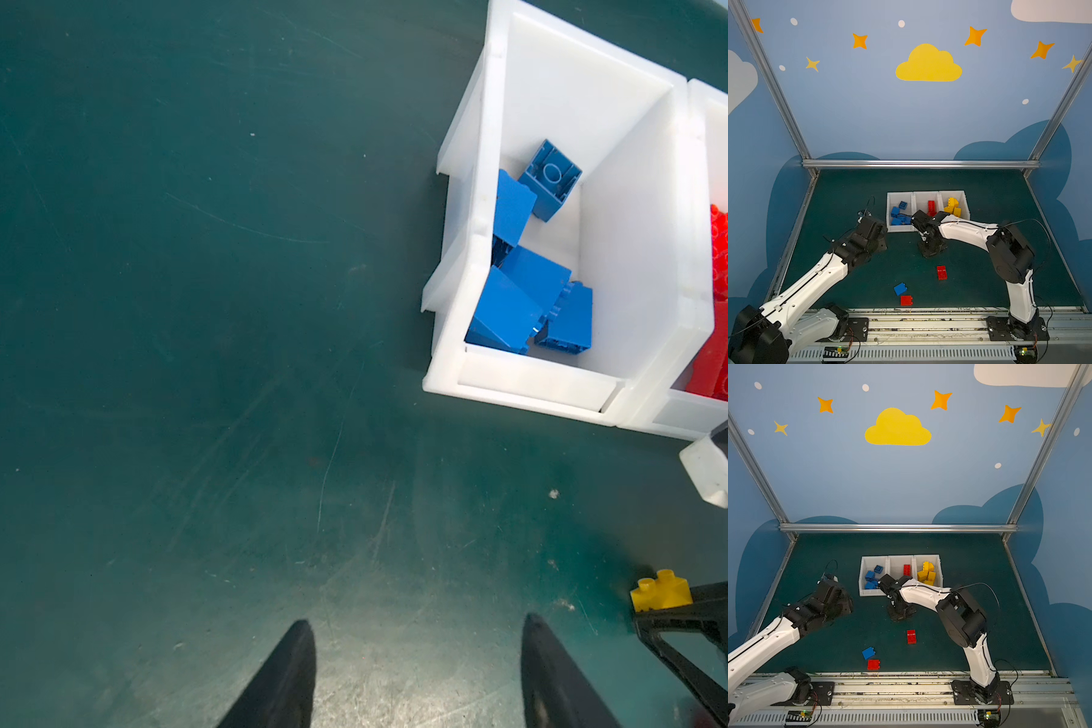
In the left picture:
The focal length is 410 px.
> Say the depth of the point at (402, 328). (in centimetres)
around 24.1 cm
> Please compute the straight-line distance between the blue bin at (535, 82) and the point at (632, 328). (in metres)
around 0.138 m
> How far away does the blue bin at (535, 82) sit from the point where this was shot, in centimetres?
around 22.4 cm
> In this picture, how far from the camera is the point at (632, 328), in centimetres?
around 20.8 cm
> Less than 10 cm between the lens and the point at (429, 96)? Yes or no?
no
